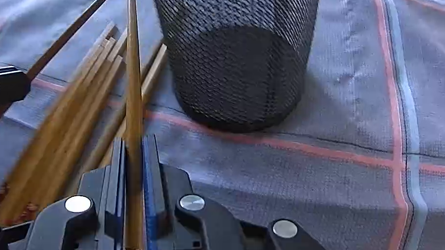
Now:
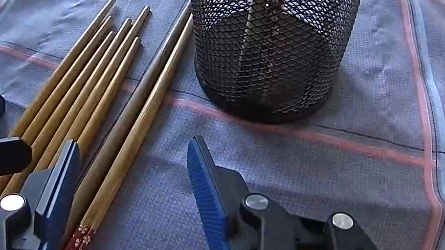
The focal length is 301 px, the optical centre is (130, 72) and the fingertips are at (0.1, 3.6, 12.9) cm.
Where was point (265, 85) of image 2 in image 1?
[232, 98]
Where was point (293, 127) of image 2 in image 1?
[261, 135]
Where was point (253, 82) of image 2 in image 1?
[221, 96]
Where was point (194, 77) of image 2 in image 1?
[171, 92]
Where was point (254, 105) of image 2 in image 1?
[223, 116]
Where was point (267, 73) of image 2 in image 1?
[233, 88]
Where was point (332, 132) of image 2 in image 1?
[298, 139]
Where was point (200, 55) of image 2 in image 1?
[174, 74]
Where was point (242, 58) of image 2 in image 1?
[210, 75]
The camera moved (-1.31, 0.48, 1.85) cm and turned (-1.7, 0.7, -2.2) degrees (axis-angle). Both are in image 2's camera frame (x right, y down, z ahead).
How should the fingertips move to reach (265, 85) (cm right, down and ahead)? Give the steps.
Match in image 1: (232, 98)
Lens distortion: too large to triangulate
Depth ~ 11.9 cm
Right of the camera ~ 5.8 cm
Down from the camera ~ 0.5 cm
Offset = (right, down, depth) - fingertips = (5.8, 0.5, 11.9) - (0.1, 3.6, 12.9) = (5.7, -3.1, -1.0) cm
Would the fingertips close on that exact spot? no
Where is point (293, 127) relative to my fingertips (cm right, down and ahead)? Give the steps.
Match in image 1: (261, 135)
Lens distortion: too large to triangulate
Depth ~ 12.6 cm
Right of the camera ~ 7.7 cm
Down from the camera ~ 2.6 cm
Offset = (right, down, depth) - fingertips = (7.7, 2.6, 12.6) - (0.1, 3.6, 12.9) = (7.6, -1.0, -0.3) cm
Would the fingertips close on that exact spot? no
